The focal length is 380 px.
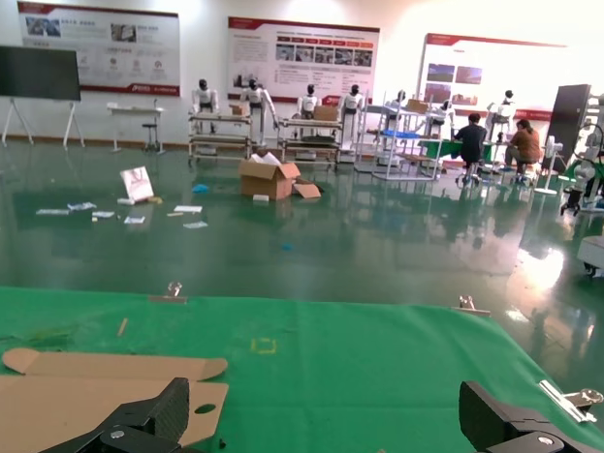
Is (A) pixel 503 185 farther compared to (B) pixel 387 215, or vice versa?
(A) pixel 503 185

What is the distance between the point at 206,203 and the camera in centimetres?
423.7

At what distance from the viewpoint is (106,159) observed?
5885 mm

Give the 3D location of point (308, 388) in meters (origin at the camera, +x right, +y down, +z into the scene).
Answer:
(0.009, 0.224, 0.523)

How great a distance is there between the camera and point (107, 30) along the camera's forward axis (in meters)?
5.937

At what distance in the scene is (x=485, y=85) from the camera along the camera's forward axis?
638.6 cm

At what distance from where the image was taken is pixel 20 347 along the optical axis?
0.565 metres

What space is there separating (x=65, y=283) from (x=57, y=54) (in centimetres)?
537.6

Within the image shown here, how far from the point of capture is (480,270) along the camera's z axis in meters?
3.061

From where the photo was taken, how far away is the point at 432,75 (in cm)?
628.9

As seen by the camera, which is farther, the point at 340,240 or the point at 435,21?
the point at 435,21

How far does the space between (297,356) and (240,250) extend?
2.509 meters

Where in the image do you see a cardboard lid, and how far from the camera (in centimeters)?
(87, 400), 45.8 centimeters

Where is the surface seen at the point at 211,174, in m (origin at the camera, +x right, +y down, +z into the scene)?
(-1.347, -0.775, 5.674)

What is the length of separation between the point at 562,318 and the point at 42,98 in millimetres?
7543

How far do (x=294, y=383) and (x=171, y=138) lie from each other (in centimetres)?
661.7

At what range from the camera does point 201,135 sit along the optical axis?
6.391 metres

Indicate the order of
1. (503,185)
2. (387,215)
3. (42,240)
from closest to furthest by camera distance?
(42,240), (387,215), (503,185)
